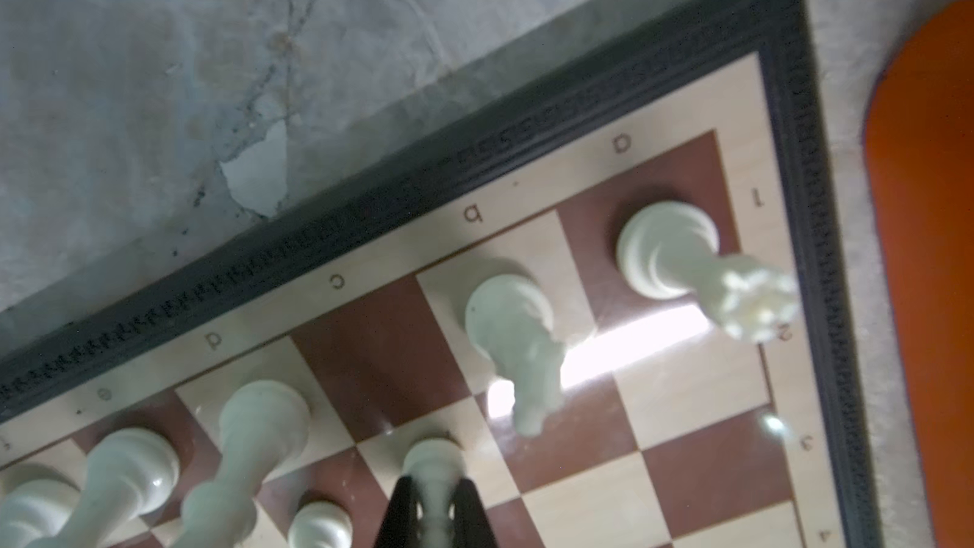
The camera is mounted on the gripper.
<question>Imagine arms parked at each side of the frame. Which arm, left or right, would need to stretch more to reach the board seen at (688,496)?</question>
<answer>Left</answer>
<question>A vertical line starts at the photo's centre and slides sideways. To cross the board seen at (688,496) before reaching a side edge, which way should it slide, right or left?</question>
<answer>Right</answer>
